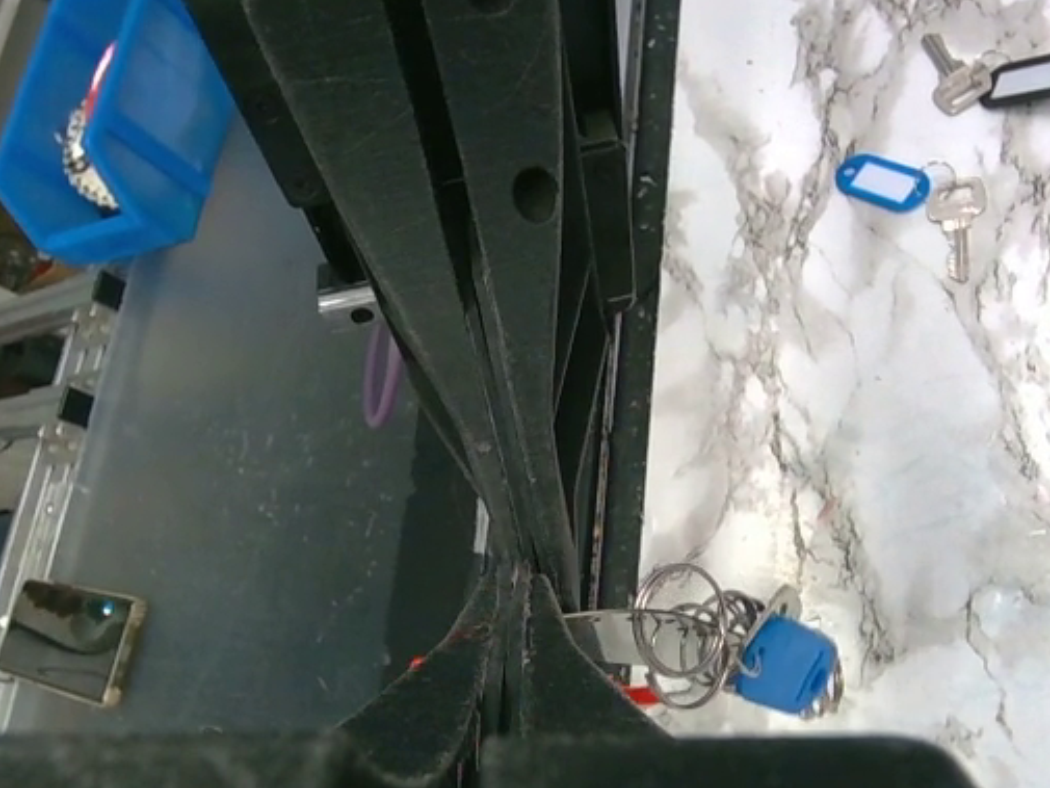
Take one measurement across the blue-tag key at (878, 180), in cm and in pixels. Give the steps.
Actual size ≈ 4.8 cm
Opposite edges: (838, 167), (926, 197)
Size in the image = √((926 - 838)² + (197 - 167)²) = 93 px
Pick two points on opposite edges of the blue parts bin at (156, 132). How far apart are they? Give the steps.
Actual size ≈ 18.6 cm
Opposite edges: (21, 88), (216, 153)
Size in the image = √((216 - 21)² + (153 - 88)²) = 206 px
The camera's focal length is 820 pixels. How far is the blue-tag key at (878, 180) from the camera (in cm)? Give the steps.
Depth = focal length · actual size / size in the image = 820 · 4.8 / 93 = 42.3 cm
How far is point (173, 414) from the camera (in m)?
0.647
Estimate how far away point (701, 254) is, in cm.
44.2
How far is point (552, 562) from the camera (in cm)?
15.9
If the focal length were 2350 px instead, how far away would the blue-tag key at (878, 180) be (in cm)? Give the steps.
Depth = focal length · actual size / size in the image = 2350 · 4.8 / 93 = 121.3 cm
